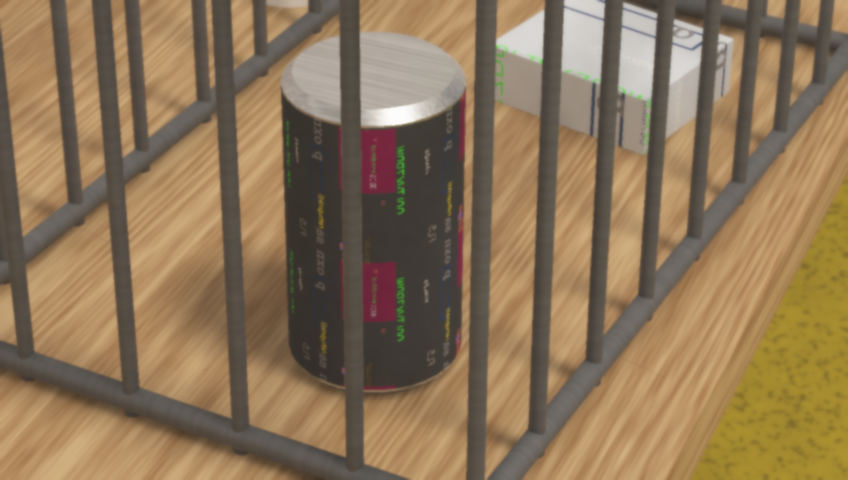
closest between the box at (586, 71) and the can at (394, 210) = The can.
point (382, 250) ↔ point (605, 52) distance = 0.107 meters.
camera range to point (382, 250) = 0.823 meters.
